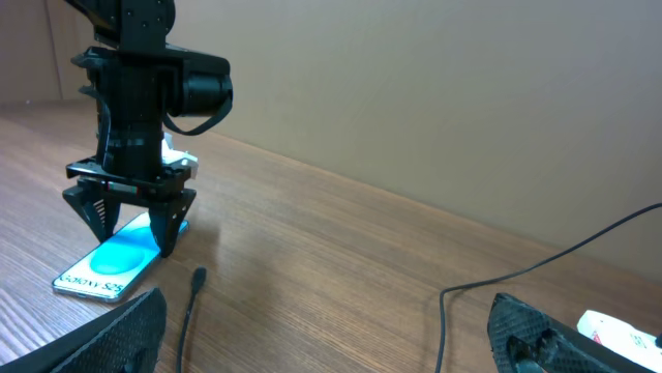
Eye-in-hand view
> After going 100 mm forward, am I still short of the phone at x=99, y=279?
Yes
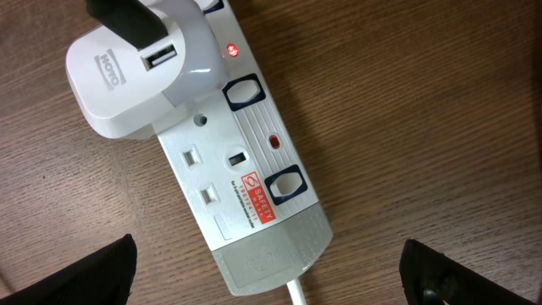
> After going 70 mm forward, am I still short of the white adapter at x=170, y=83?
No
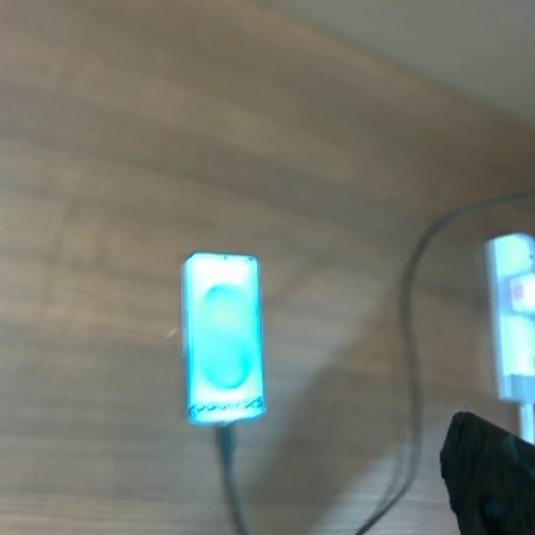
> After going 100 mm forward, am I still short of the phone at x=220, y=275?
Yes
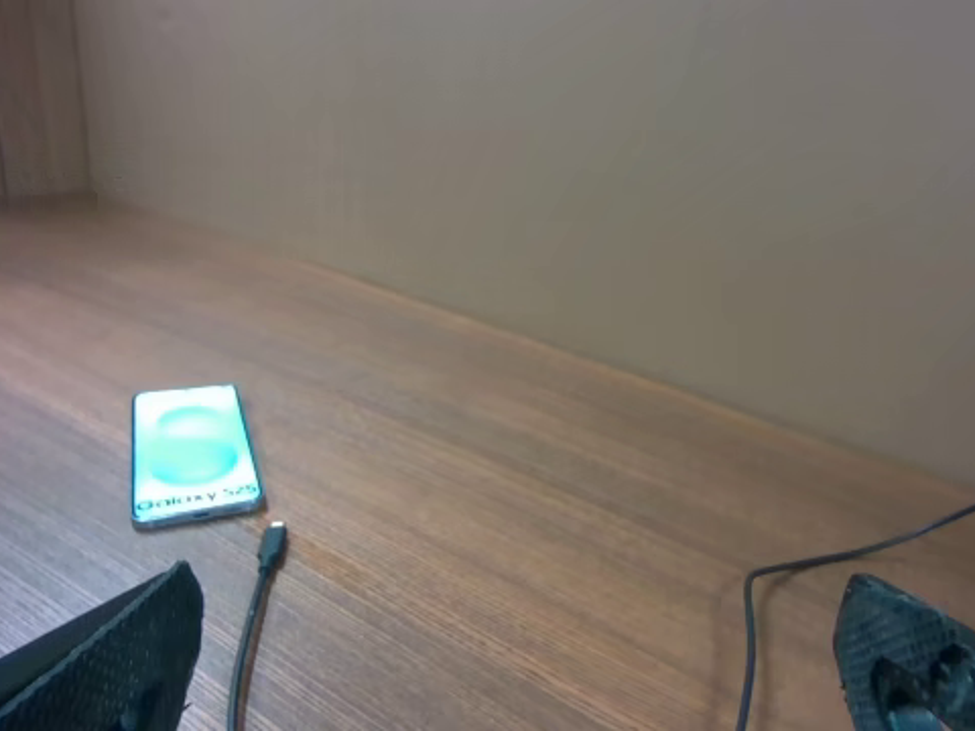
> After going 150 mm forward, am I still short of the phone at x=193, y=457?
Yes
